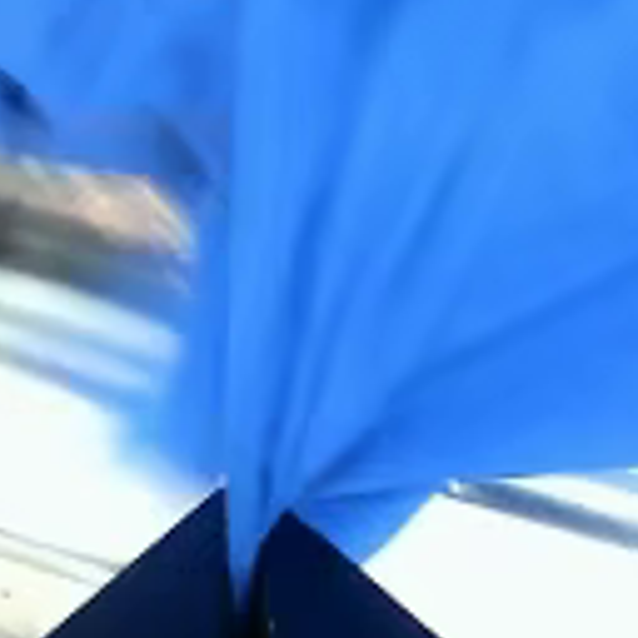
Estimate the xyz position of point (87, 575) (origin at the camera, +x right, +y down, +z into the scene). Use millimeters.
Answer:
(-109, 121, 526)

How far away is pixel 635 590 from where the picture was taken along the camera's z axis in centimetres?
46.3

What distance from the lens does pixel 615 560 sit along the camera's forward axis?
0.463 m

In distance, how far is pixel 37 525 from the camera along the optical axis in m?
0.529

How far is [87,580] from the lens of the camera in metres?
0.526

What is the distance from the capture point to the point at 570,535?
466mm

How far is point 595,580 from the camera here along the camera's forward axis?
46.7 cm

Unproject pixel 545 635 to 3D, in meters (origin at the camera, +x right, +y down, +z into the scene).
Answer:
(0.094, 0.132, 0.475)

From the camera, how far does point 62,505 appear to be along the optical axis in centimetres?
52.5

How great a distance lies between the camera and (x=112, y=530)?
0.519 metres

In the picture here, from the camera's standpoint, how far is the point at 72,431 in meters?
0.514

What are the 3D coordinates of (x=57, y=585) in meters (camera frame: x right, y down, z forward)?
(-0.125, 0.127, 0.531)
